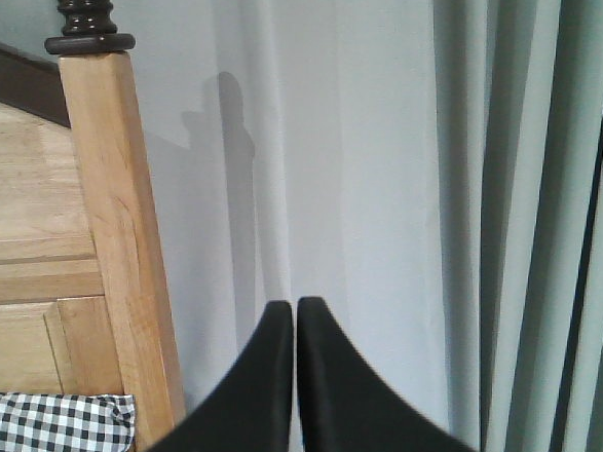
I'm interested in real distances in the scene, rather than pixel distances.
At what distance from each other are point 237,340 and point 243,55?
0.433 meters

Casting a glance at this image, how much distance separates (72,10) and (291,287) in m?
0.427

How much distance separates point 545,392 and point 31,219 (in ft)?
2.778

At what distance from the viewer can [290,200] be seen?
0.697 metres

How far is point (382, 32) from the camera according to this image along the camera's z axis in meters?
0.676

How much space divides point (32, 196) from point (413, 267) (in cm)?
52.0

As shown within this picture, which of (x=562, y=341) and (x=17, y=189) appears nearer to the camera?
(x=17, y=189)

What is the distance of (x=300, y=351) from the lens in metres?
0.103

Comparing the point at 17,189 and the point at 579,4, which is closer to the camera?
the point at 17,189

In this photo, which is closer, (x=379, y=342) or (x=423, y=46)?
(x=423, y=46)

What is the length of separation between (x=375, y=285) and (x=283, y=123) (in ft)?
0.912

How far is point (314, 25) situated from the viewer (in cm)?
67.3

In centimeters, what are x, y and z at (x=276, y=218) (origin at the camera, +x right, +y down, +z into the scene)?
(-3.3, -1.0, 68.5)

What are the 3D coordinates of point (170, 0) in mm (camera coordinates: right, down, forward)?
(-176, -302, 675)

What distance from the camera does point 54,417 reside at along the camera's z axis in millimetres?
679

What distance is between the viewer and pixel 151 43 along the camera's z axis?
0.694 metres

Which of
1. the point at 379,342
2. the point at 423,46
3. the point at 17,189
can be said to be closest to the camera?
the point at 17,189

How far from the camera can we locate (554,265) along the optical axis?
821mm

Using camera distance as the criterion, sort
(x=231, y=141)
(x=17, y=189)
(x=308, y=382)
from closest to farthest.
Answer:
(x=308, y=382) < (x=17, y=189) < (x=231, y=141)

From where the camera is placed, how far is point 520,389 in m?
0.927

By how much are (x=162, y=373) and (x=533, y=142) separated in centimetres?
63.4

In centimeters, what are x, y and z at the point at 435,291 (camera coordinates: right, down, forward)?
(20.6, 10.1, 80.0)

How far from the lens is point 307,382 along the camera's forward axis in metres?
0.099
